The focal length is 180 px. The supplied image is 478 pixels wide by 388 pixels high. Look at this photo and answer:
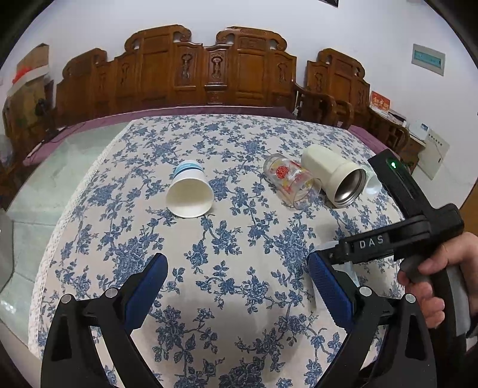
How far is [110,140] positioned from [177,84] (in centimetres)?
87.4

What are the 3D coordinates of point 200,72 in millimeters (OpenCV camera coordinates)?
(-272, -926, 1047)

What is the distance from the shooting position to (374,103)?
1227 mm

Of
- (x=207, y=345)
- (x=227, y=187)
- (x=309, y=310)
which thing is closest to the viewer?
(x=207, y=345)

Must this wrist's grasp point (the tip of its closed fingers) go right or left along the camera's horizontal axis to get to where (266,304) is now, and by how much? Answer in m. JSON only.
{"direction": "right", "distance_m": 0.033}

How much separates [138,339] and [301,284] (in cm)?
21.3

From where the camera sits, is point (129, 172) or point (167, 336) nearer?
point (167, 336)

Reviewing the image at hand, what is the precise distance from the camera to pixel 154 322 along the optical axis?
0.160m

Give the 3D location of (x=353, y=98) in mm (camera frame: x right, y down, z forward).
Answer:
(1030, -947, 1216)

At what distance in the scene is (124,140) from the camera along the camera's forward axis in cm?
46.6

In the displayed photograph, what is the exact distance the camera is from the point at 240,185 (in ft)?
1.146

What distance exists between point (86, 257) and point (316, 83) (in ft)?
5.482

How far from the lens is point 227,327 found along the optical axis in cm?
16.9

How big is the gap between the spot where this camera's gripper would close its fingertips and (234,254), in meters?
0.115

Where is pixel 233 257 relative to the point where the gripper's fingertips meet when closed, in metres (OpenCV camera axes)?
(-0.007, 0.039, 0.107)

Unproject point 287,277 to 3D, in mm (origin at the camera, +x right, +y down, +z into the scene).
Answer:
(64, 98, 221)

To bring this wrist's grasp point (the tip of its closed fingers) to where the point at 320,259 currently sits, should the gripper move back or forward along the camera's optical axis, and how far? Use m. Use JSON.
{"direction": "back", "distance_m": 0.029}

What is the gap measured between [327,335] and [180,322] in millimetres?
176

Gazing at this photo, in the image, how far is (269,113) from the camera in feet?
3.630

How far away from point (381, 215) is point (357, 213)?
0.265ft

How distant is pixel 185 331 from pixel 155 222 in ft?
0.547

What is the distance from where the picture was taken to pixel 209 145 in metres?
0.455

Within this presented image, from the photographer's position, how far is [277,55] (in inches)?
40.51

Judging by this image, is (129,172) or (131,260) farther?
(129,172)

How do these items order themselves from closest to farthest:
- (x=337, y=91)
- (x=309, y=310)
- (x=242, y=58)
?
1. (x=309, y=310)
2. (x=242, y=58)
3. (x=337, y=91)

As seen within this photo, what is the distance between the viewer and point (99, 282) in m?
0.175
